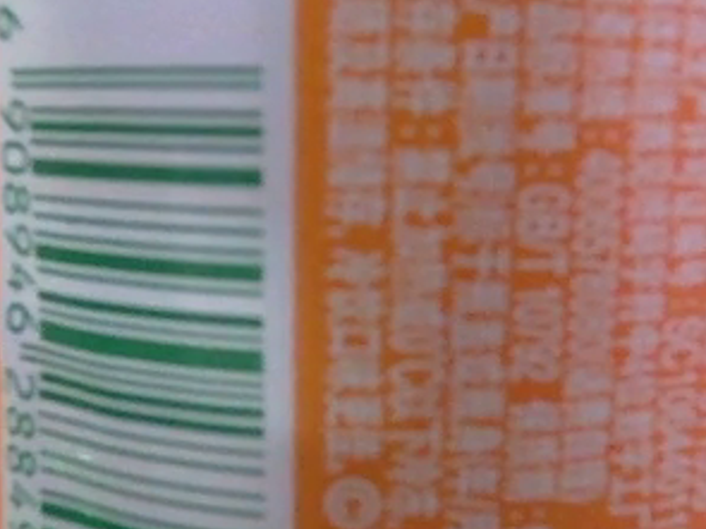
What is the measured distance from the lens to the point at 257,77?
50 millimetres

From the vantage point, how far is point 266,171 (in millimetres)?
51

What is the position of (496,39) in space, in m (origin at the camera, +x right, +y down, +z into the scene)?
(0.008, -0.012, 0.049)

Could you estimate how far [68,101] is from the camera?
54mm

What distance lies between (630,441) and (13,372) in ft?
0.125

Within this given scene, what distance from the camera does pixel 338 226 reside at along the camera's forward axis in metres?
0.051

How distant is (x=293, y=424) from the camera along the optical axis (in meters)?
0.052

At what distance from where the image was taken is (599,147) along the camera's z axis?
0.051 metres

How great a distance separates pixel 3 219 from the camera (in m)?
0.058

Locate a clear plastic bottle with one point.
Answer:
(398, 355)

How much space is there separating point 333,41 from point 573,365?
22 mm

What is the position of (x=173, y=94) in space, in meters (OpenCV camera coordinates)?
(-0.010, -0.009, 0.051)

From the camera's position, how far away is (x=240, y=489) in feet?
0.173

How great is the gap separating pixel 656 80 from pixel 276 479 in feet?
0.100

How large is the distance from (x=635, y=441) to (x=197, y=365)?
0.084 feet
